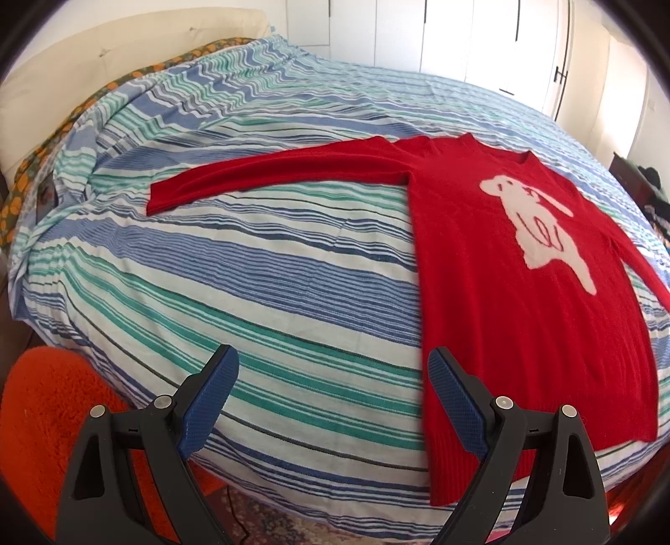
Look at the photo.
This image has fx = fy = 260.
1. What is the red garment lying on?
a striped bedcover
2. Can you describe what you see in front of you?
A red sweater with a pale animal design is spread out on a bed with a blue, green and white striped cover, with my two gripper fingers in the foreground and white cupboards behind.
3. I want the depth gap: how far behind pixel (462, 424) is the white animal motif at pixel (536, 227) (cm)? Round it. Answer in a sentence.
The front-to-back separation from pixel (462, 424) back to the white animal motif at pixel (536, 227) is 16 centimeters.
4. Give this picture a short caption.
Red sweater laid out on a striped bed
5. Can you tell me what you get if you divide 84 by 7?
84 divided by 7 is 12.
